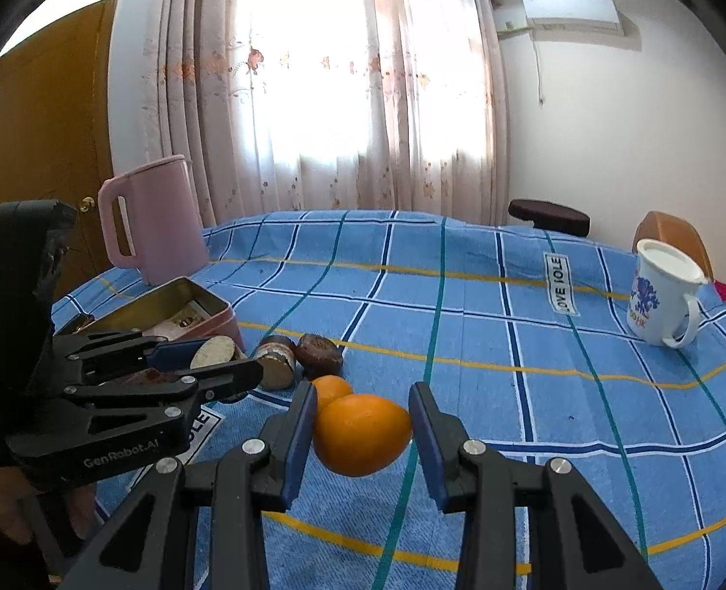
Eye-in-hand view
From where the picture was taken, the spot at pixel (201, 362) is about 153 mm away.
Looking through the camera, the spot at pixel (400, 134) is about 1393 mm away.
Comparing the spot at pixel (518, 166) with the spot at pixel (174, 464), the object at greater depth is the spot at pixel (518, 166).
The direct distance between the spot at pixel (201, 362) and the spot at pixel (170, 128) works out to 1051 mm.
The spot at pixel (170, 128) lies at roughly 762 mm from the camera.
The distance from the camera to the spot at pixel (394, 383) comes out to 218 mm.
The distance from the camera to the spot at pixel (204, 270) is 469 mm.
